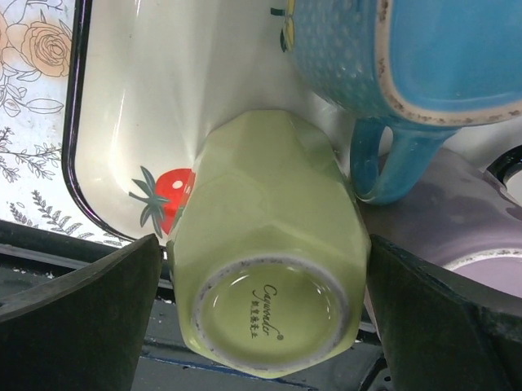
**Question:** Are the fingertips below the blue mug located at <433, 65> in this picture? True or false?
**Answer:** true

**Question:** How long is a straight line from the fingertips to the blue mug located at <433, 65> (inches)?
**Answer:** 3.7 inches

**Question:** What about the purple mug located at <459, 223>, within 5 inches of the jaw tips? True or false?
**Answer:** true

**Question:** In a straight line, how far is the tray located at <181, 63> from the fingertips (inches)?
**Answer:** 4.0 inches

